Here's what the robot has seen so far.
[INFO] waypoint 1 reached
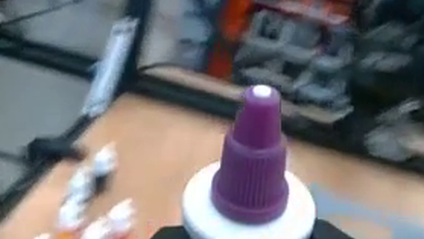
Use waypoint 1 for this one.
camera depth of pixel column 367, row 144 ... 748 mm
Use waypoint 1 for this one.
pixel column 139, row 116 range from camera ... 678 mm
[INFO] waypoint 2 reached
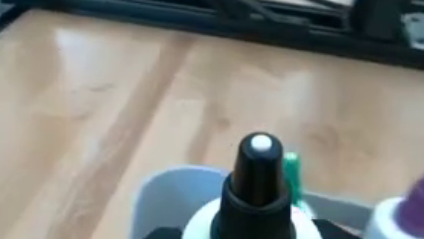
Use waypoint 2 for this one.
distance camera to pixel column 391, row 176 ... 345 mm
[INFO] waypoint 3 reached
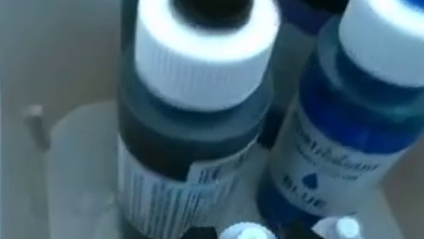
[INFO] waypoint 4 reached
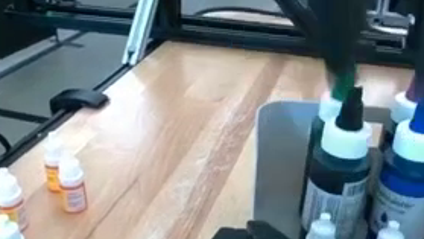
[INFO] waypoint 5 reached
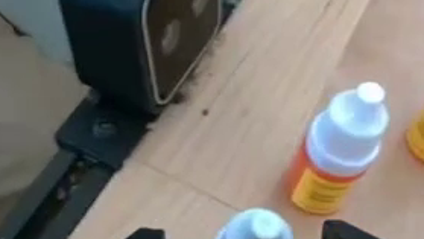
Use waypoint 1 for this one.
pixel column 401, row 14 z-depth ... 599 mm
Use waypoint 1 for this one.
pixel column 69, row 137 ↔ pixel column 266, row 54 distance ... 1850 mm
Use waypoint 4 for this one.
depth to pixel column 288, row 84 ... 591 mm
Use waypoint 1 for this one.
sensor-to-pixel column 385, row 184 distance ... 679 mm
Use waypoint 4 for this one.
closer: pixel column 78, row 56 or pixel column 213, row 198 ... pixel column 213, row 198
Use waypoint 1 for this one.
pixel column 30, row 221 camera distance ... 411 mm
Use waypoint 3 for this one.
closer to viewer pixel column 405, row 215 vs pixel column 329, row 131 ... pixel column 329, row 131
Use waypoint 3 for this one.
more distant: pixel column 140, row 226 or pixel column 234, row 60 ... pixel column 140, row 226
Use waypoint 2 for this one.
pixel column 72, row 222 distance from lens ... 283 mm
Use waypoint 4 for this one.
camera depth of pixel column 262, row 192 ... 372 mm
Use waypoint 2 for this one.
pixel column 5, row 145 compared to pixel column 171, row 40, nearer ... pixel column 5, row 145
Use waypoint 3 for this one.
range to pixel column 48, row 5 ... 143 mm
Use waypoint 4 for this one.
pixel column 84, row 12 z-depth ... 788 mm
